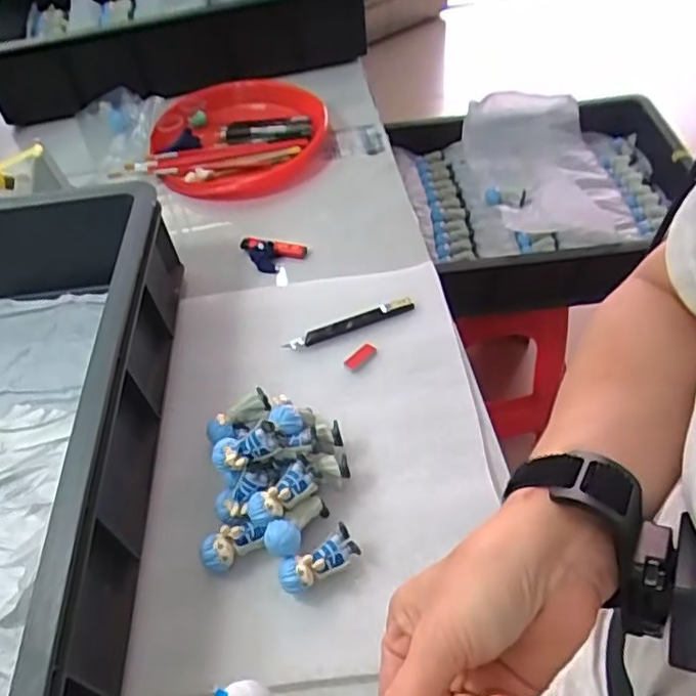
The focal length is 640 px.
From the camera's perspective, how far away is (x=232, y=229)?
784mm

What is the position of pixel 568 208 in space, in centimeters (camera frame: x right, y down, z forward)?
(32.4, -20.5, 94.1)

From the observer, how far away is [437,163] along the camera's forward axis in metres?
1.13

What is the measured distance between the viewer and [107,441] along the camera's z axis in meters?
0.50

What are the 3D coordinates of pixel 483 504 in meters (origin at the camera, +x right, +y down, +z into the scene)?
(0.111, 0.128, 0.525)

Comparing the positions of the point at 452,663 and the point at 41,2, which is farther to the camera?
the point at 41,2

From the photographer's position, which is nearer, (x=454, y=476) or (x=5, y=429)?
(x=454, y=476)

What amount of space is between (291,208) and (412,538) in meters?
0.43

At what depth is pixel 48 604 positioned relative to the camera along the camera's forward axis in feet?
1.26

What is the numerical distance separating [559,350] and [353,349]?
0.65 meters

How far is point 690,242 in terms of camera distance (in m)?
0.31

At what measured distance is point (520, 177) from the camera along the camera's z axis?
1051 mm

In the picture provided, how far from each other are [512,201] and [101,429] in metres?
0.76

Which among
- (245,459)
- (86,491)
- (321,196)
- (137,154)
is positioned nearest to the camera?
(86,491)

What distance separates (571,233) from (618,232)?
0.07 meters

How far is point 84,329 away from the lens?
0.69 metres

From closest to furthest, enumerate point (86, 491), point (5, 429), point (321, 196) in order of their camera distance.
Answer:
point (86, 491)
point (5, 429)
point (321, 196)

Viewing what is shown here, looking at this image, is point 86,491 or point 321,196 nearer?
point 86,491

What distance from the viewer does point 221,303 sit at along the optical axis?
694mm

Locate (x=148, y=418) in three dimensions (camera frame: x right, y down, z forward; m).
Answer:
(-0.182, 0.064, 0.585)

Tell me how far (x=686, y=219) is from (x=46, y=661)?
420 mm

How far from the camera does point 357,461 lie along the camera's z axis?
1.845 ft

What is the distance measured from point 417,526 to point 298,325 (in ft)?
0.80
